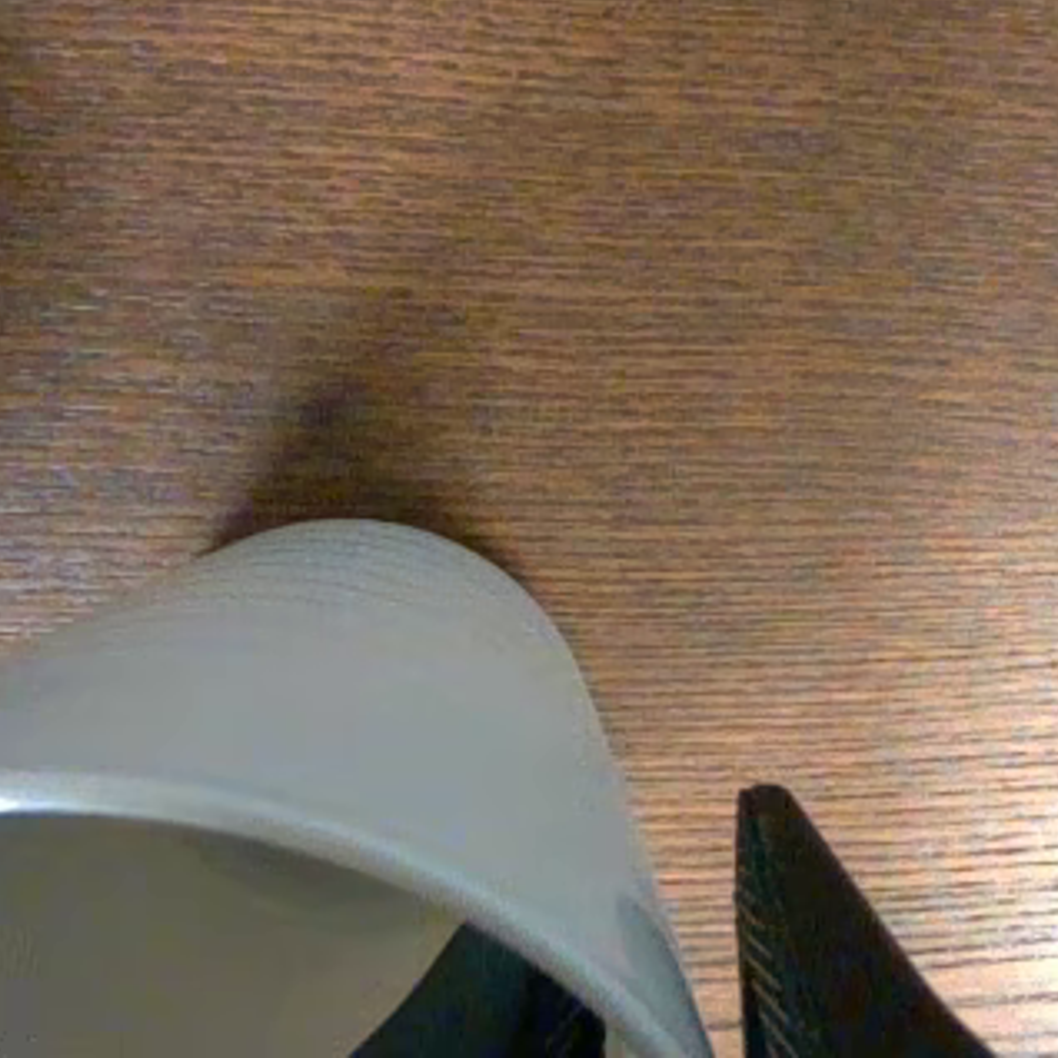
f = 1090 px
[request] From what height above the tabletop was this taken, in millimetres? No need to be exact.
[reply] Around 131 mm
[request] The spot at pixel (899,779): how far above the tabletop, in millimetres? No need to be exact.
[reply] Around 0 mm
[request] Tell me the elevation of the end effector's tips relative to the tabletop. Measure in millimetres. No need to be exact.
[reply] Around 45 mm
